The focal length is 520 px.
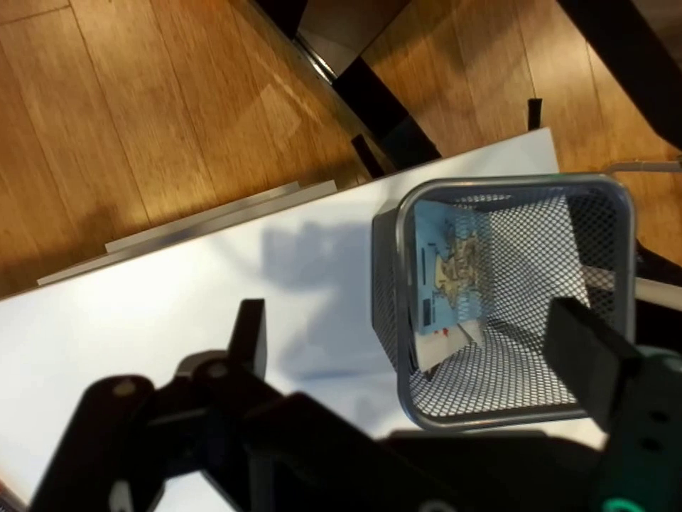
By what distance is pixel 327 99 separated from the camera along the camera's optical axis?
1.034 meters

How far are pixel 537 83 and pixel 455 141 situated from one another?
215mm

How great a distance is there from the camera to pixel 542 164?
0.327m

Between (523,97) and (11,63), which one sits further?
(523,97)

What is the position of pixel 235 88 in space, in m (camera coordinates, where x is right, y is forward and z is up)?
(-0.204, 0.993, 0.322)

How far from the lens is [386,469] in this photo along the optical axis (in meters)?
0.077

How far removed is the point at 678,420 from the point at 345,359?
9.04 inches

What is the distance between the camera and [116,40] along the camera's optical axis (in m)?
0.938

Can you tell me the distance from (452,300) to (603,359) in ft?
0.372

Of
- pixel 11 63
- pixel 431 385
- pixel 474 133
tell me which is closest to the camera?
pixel 431 385

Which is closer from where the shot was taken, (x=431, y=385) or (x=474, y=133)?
(x=431, y=385)

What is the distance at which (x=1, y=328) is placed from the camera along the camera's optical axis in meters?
0.271

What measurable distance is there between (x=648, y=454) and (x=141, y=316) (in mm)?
258

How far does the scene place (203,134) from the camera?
99.0cm

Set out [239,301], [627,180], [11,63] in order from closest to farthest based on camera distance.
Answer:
[239,301]
[11,63]
[627,180]

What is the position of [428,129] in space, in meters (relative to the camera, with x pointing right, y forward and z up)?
(0.177, 1.090, 0.261)

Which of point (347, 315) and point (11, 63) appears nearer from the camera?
point (347, 315)

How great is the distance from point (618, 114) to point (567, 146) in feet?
0.428

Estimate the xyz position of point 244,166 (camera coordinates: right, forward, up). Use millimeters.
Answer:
(-190, 1013, 175)

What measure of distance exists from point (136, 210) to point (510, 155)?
2.704ft

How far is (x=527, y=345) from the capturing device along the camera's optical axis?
279 millimetres

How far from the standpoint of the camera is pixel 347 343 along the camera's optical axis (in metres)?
0.313

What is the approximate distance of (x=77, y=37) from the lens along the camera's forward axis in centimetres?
92.3
